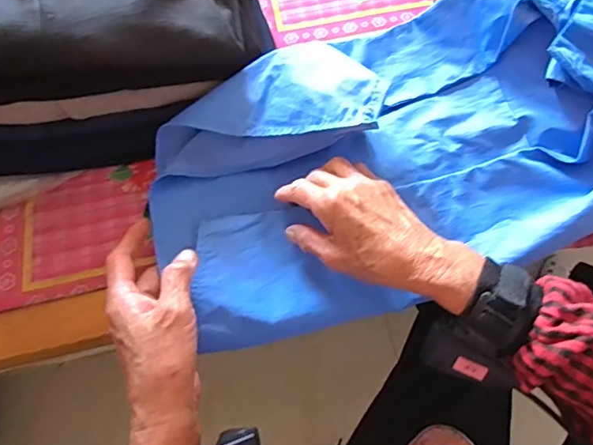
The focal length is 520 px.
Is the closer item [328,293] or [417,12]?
[328,293]

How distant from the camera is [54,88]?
46.2cm

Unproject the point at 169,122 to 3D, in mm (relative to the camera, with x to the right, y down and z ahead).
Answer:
(-111, -93, 491)

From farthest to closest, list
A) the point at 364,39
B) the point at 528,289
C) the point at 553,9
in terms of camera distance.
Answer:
the point at 364,39, the point at 553,9, the point at 528,289

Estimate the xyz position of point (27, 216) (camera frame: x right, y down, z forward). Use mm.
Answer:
(-239, -8, 522)

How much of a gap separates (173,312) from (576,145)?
37.3 centimetres

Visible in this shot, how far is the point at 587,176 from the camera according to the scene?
43.5cm

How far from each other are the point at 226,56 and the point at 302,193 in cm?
15.3

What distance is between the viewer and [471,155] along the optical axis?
0.488 metres

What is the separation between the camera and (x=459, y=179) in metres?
0.473

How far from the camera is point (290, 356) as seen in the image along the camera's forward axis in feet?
3.504

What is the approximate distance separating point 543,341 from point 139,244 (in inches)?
12.78

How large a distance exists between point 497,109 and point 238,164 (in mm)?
262

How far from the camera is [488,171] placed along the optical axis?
1.522ft

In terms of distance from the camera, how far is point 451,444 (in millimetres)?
461

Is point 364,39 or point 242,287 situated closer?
point 242,287

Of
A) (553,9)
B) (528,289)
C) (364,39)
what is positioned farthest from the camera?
(364,39)

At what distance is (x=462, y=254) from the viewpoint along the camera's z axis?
37.2cm

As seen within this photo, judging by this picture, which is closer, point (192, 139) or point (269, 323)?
point (269, 323)

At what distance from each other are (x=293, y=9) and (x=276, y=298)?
34.3cm

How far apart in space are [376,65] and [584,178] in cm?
24.4

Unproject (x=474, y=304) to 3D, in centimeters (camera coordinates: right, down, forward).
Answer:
(12.7, 5.8, 35.6)

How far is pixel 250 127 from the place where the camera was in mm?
475
